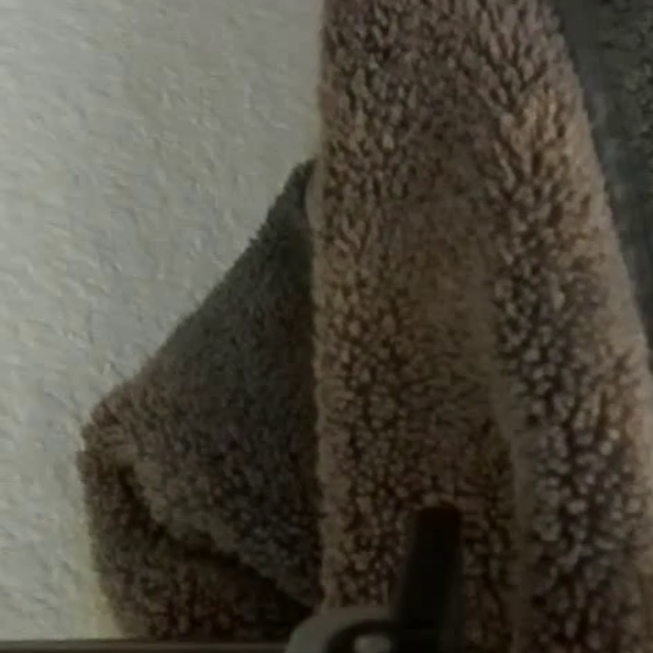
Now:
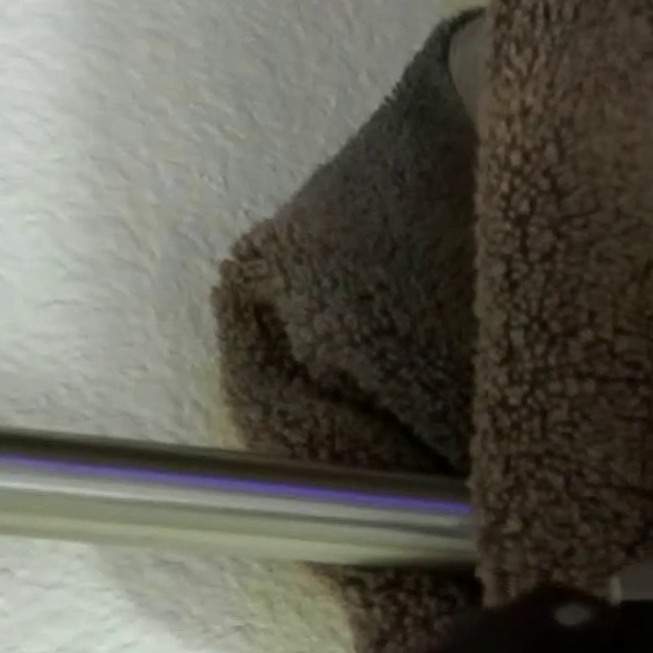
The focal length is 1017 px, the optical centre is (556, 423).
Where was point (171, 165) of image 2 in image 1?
[34, 324]
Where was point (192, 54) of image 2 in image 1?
[50, 211]
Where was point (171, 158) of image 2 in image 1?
[34, 317]
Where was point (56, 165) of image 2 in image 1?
out of view
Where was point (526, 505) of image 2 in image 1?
out of view
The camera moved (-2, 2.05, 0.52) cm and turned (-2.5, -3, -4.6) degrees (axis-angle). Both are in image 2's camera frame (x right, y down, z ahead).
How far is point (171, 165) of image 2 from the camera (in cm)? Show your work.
In image 1: (34, 324)
Lens distortion: small
Corrected for the turn = (34, 324) rotated by (2.5, 3, 4.6) degrees = (108, 243)
Parallax in y = 243 - 165 = 78 px
Pixels from centre = 243 - 423 = -180 px
Depth = (focal length × move down - pixels from centre × move ahead) / parallax = (1017 × 2.05 - (-180) × 0.52) / 78 = (2084.85 - (-93.6)) / 78 = 2178.45 / 78 = 27.9 cm
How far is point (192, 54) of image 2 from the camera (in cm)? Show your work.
In image 1: (50, 211)
Lens distortion: small
Corrected for the turn = (50, 211) rotated by (2.5, 3, 4.6) degrees = (130, 132)
Parallax in y = 132 - 54 = 78 px
Pixels from centre = 132 - 423 = -291 px
Depth = (focal length × move down - pixels from centre × move ahead) / parallax = (1017 × 2.05 - (-291) × 0.52) / 78 = (2084.85 - (-151.32)) / 78 = 2236.17 / 78 = 28.7 cm
